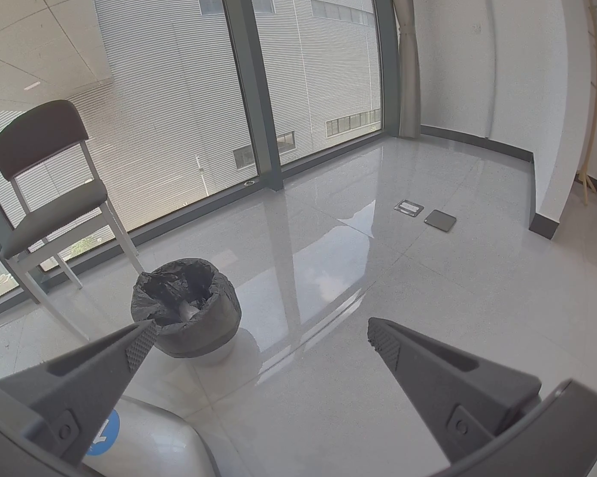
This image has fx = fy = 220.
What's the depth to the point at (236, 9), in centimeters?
roughly 69.6 cm
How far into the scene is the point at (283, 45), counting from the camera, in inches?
roughly 41.3 in
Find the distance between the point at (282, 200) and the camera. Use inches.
roughly 47.6 in
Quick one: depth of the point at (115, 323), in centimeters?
roughly 61.5 cm
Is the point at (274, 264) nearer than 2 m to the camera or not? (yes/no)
yes
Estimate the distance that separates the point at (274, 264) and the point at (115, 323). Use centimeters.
roughly 64.5 cm
